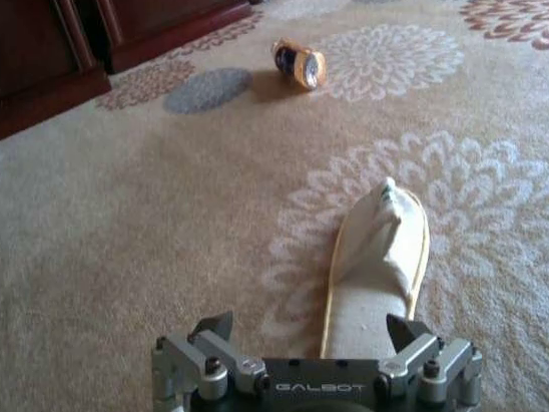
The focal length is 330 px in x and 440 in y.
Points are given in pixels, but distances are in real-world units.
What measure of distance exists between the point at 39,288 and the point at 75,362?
0.151 meters

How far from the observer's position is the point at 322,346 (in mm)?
311

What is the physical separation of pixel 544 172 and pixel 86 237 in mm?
681

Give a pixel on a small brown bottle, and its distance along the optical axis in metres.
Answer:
[301,65], 0.741 metres

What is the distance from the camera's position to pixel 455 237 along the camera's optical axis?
382mm

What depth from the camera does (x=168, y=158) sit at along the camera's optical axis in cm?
66.5

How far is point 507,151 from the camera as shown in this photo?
18.58 inches

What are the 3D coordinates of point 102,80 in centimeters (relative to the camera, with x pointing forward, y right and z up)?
(104.3, -53.0, 29.0)

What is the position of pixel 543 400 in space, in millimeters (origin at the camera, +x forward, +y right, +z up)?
(249, 219, -119)

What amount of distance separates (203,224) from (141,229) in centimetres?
10.3

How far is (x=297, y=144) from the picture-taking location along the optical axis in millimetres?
605

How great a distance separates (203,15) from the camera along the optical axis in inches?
52.47

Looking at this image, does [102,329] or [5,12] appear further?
[5,12]

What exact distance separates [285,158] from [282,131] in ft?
0.274

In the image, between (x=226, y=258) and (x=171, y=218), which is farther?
(x=171, y=218)

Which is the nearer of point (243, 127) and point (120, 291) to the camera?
point (120, 291)

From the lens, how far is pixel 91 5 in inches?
44.46

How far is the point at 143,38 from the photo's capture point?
1.213m
